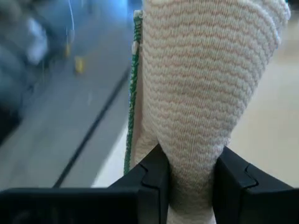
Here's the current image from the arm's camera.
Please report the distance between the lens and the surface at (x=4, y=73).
Approx. 2.5 m
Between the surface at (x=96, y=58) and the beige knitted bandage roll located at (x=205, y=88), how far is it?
Approx. 2.4 m
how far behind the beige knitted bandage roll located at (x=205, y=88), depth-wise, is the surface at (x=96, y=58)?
Approx. 2.3 m
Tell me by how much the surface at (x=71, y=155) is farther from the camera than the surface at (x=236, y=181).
Approx. 1.8 m
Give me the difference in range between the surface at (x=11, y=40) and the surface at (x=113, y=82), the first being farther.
Approx. 0.5 m
